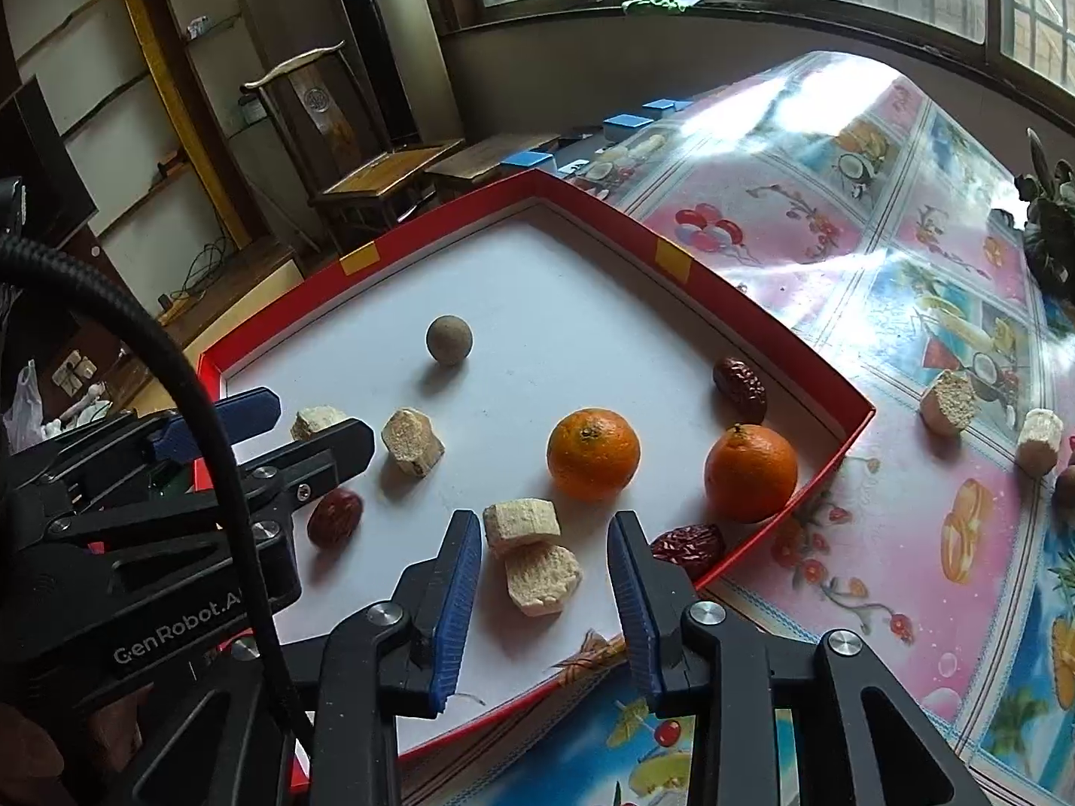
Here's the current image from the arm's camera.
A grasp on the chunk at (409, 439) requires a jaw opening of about 0.021 m.
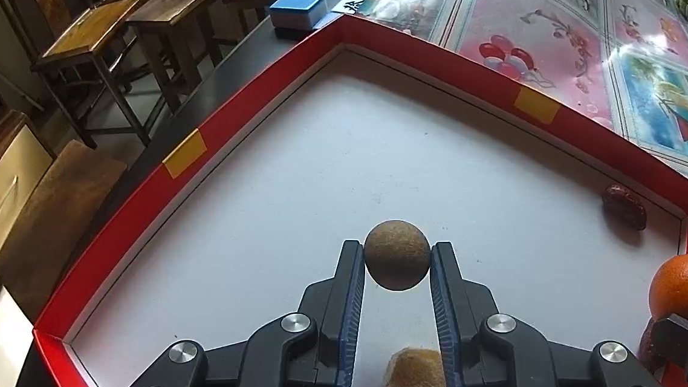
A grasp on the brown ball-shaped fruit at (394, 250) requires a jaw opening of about 0.020 m.
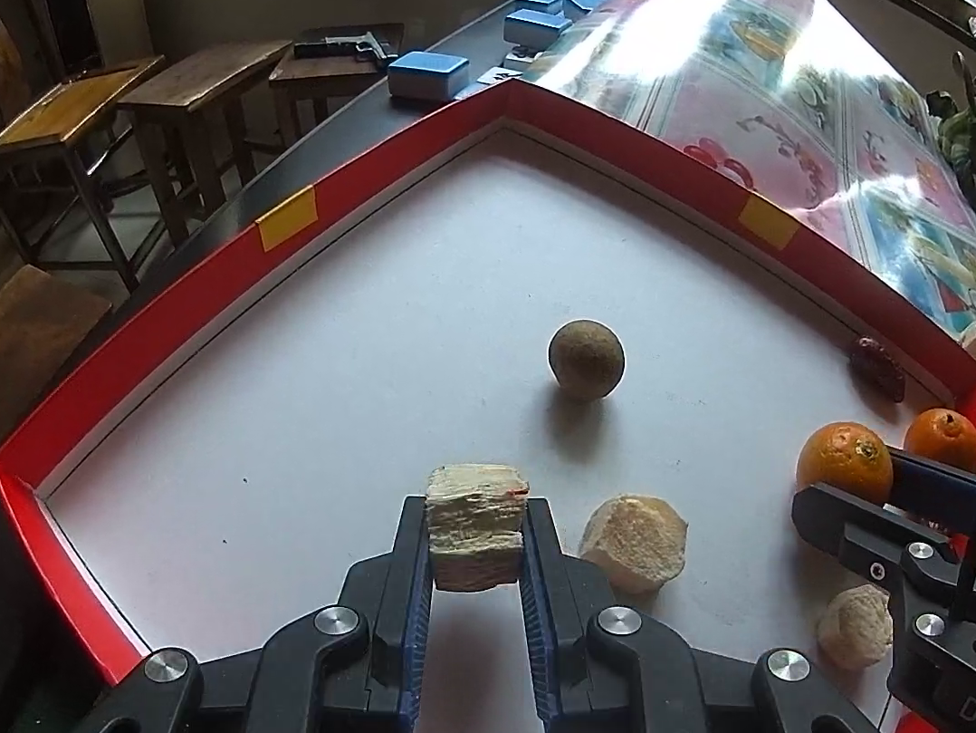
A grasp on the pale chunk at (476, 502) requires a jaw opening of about 0.019 m.
